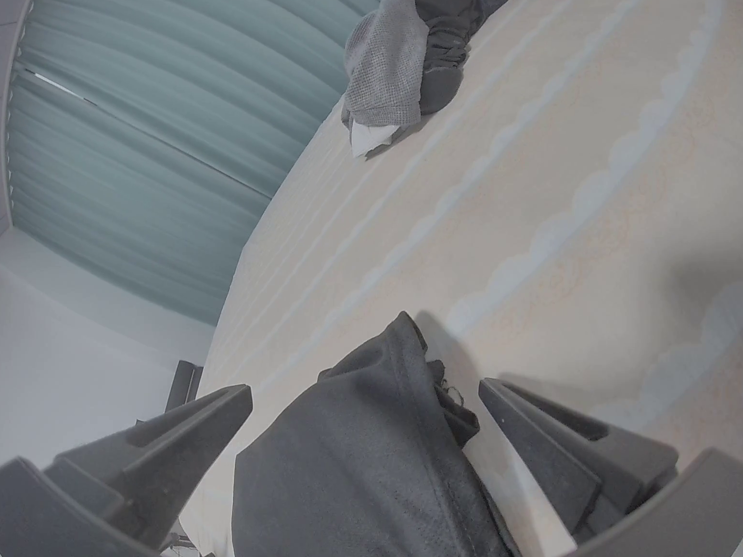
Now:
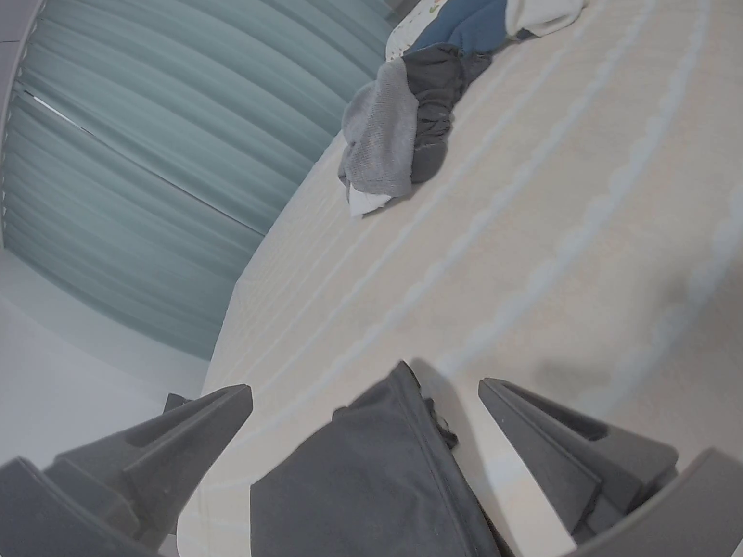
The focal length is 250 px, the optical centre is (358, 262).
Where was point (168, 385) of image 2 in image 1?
[179, 351]
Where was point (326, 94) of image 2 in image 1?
[335, 52]
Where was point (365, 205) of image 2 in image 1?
[369, 142]
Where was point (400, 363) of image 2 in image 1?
[402, 316]
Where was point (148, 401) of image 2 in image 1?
[160, 369]
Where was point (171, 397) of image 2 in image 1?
[181, 364]
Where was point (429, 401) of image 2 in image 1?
[437, 365]
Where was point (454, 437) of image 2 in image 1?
[472, 417]
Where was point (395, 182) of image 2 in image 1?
[401, 108]
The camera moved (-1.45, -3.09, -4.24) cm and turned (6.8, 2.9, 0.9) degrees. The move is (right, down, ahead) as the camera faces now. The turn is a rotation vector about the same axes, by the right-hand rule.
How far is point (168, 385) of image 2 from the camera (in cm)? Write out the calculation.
Same point in image 1: (179, 351)
Lens distortion: too large to triangulate
Estimated depth ≈ 181.3 cm
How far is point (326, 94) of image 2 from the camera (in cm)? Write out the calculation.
Same point in image 1: (335, 52)
Lens distortion: too large to triangulate
Estimated depth ≈ 122.7 cm
